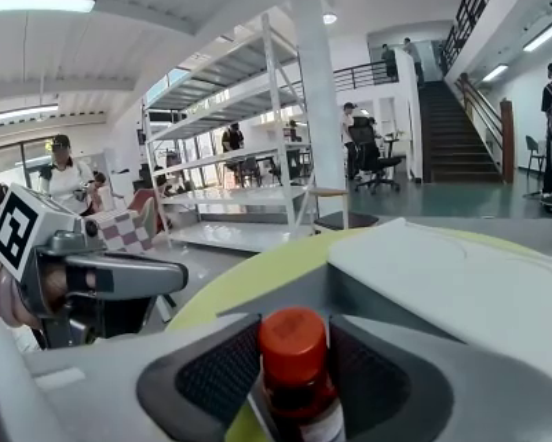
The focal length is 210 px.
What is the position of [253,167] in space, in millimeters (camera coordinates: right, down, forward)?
(-491, -1172, 4470)

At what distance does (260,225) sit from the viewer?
247.7 centimetres

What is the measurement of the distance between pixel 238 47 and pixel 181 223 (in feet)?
8.252

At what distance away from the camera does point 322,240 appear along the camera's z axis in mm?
463

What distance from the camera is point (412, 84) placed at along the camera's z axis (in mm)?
2403

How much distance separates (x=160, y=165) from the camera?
18.425ft

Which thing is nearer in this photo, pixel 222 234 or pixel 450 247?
pixel 450 247

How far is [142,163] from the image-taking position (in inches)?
198.57

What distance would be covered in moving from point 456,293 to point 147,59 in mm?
4111

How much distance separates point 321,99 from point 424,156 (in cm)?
213.1

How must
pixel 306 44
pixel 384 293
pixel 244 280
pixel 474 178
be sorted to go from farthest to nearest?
pixel 474 178
pixel 306 44
pixel 244 280
pixel 384 293

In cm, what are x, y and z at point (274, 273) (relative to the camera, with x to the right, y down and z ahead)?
(-0.3, 9.2, 36.0)

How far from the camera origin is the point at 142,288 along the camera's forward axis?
15.9cm

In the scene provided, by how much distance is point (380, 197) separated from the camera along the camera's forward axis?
2.335 metres

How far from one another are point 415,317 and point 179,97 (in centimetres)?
279.1

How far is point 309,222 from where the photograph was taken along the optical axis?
6.885 feet

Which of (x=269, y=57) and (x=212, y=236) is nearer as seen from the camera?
(x=269, y=57)

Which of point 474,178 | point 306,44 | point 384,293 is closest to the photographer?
point 384,293

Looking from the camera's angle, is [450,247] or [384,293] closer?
[384,293]

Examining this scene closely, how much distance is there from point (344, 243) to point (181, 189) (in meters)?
6.974

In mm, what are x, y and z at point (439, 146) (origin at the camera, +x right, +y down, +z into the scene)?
(2933, -1342, 2970)

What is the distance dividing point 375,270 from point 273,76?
1507mm

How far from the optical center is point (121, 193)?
4.485 metres
